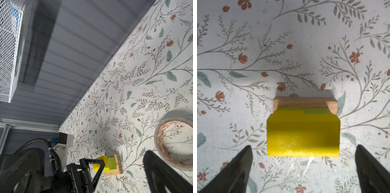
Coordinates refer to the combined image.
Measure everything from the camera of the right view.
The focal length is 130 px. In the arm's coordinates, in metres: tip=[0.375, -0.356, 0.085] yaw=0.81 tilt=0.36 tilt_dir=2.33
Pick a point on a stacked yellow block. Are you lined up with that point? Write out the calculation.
Stacked yellow block: at (303, 135)
Where the gripper would land: (302, 146)
Offset right in the image: about 0.001 m
Offset up in the image: about 0.009 m
Image right, in the arm's axes = (cos(yaw), sin(yaw)) = (cos(0.81), sin(0.81)) = (0.689, 0.724)
Image up, in the arm's axes = (-sin(yaw), cos(yaw)) = (-0.724, 0.689)
Move = offset right * image right + offset up * image up = 0.001 * (0.689, 0.724) + 0.009 * (-0.724, 0.689) = (-0.006, 0.007) m
New position = tip + move = (0.375, -0.356) + (-0.006, 0.007) = (0.369, -0.349) m
Length of the move = sqrt((-0.006)^2 + 0.007^2) = 0.009 m
Lined up (within 0.02 m)? 0.009 < 0.02, so yes
